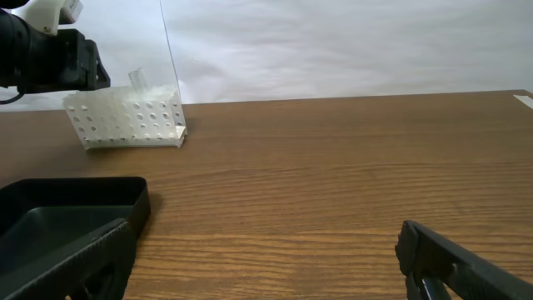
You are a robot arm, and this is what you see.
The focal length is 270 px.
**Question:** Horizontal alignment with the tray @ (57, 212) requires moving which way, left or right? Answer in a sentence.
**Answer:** The answer is left.

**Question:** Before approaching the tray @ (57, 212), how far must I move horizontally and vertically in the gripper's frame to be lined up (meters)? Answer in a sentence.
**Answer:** It's 0.274 m left and 0.162 m down in the gripper's frame.

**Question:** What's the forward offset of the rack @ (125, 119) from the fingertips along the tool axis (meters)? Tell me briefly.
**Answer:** About 0.351 m along the axis.

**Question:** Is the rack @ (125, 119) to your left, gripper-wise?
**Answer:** yes

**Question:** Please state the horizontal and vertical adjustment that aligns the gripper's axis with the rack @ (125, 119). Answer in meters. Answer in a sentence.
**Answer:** The in-plane displacement from the gripper axis to the rack @ (125, 119) amounts to 0.242 m left and 0.094 m down.

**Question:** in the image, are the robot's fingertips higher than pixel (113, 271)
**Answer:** Yes.

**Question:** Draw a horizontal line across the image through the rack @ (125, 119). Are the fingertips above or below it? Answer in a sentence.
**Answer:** The fingertips appear below the rack @ (125, 119) in the image.

